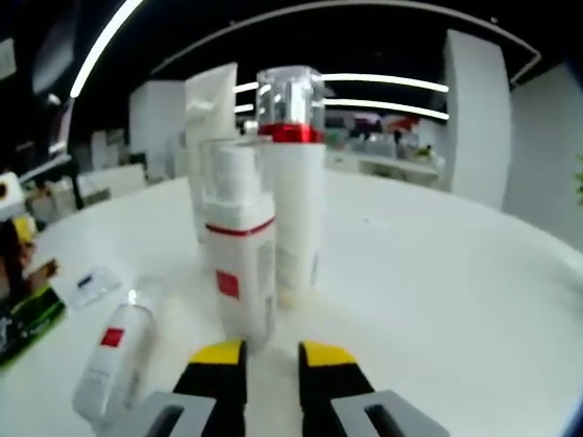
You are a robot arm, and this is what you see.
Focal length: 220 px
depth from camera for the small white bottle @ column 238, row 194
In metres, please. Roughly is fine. 0.09 metres
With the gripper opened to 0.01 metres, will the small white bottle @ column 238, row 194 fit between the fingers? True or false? false
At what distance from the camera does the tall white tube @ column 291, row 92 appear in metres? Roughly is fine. 0.10 metres
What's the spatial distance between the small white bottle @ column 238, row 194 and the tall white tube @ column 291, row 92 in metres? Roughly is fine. 0.07 metres
